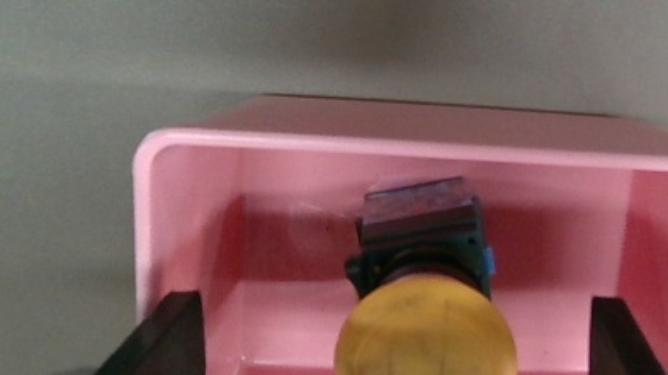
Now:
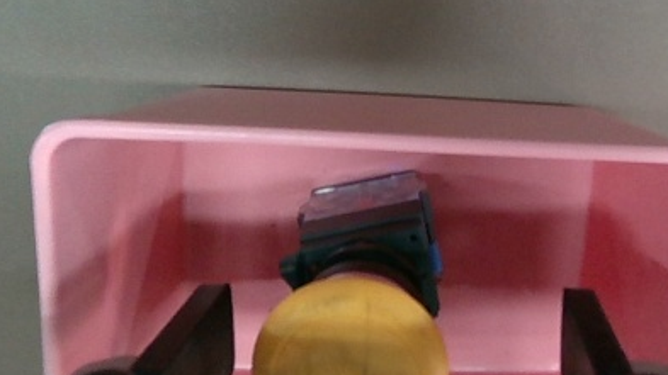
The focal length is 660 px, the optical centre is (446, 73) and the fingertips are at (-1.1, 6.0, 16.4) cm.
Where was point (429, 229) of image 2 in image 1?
[483, 233]
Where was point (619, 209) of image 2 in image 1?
[661, 216]
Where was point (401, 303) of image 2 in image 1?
[476, 303]
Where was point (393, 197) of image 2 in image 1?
[446, 203]
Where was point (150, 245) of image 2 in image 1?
[217, 244]
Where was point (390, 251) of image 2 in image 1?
[452, 254]
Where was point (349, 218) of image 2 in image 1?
[408, 221]
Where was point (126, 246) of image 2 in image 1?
[200, 246]
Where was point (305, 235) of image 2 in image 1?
[366, 237]
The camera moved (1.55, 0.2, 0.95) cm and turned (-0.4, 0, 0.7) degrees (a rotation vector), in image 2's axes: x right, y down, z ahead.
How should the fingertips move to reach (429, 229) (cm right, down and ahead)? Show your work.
Match in image 1: (483, 233)
Lens distortion: small
Corrected for the turn = (483, 233) rotated by (0.4, 0, -0.7) degrees = (485, 228)
Parallax in x = 485 - 429 = 56 px
Pixels from centre = 485 - 446 = 39 px
Depth = (focal length · move right - pixels from centre · move ahead) / parallax = (660 · 1.55 - 39 · 0.95) / 56 = (1023 - 37.05) / 56 = 985.95 / 56 = 17.6 cm
Right of the camera = (x - centre x) · depth / focal length = (429 - 446) · 17.6 / 660 = -0.5 cm
Down from the camera = (y - centre y) · depth / focal length = (229 - 73) · 17.6 / 660 = 4.2 cm
From the fingertips = (right, down, depth) - fingertips = (-0.5, 4.2, 17.6) - (-1.1, 6.0, 16.4) = (0.6, -1.8, 1.2) cm
Would closing now pinch that exact spot? maybe
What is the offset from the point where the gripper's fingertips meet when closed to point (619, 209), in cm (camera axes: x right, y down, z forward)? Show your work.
Match in image 1: (661, 216)
Lens distortion: small
Corrected for the turn = (661, 216) rotated by (0.4, 0, -0.7) degrees = (662, 209)
Parallax in x = 662 - 619 = 43 px
Pixels from centre = 662 - 446 = 216 px
Depth = (focal length · move right - pixels from centre · move ahead) / parallax = (660 · 1.55 - 216 · 0.95) / 43 = (1023 - 205.2) / 43 = 817.8 / 43 = 19.0 cm
Right of the camera = (x - centre x) · depth / focal length = (619 - 446) · 19.0 / 660 = 5.0 cm
Down from the camera = (y - centre y) · depth / focal length = (209 - 73) · 19.0 / 660 = 3.9 cm
From the fingertips = (right, down, depth) - fingertips = (5.0, 3.9, 19.0) - (-1.1, 6.0, 16.4) = (6.1, -2.1, 2.6) cm
Would closing now pinch that exact spot? no
